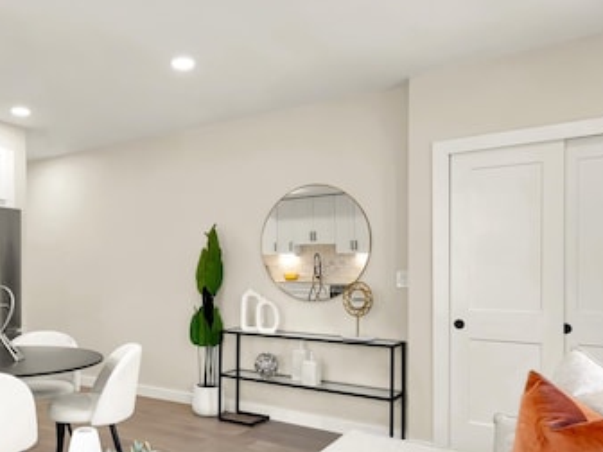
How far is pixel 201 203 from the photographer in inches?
205

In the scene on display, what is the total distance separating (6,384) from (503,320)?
2.95 metres

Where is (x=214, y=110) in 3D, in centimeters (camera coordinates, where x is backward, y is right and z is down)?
(-478, -74, -96)

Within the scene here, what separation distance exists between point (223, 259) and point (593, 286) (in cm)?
276

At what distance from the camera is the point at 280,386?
4.73m

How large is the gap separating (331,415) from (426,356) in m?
0.99

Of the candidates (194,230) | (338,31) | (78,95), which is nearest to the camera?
(338,31)

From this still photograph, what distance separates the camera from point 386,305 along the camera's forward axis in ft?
14.5

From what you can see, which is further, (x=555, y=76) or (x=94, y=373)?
(x=94, y=373)

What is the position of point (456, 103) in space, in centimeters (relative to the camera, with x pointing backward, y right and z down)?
(-401, 97, -78)

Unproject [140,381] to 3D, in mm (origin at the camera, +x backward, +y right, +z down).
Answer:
(-5412, -1603, 1554)

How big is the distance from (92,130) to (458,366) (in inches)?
146

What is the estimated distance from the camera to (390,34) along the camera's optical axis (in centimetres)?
350

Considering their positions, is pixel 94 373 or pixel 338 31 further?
pixel 94 373

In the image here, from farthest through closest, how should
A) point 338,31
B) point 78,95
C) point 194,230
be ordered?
point 194,230 → point 78,95 → point 338,31

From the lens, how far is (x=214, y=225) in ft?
16.8

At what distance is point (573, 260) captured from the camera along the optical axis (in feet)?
12.1

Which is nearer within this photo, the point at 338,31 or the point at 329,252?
the point at 338,31

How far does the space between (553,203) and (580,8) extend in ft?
3.50

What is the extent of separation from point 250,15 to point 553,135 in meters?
1.93

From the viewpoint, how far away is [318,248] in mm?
4685

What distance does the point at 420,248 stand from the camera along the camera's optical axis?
4068 mm

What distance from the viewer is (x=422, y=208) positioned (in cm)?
408
